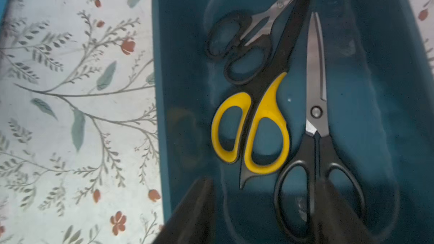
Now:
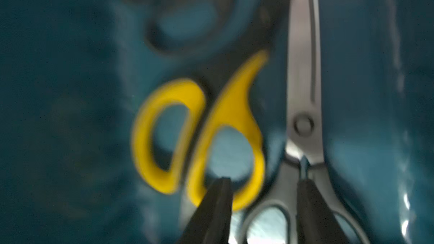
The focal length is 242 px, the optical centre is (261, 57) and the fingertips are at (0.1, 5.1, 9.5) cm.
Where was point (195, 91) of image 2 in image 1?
[245, 97]
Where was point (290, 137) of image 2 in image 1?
[308, 120]
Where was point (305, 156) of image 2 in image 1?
[317, 131]
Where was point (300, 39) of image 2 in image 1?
[313, 60]
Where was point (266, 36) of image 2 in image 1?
[286, 61]
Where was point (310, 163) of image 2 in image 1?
[321, 136]
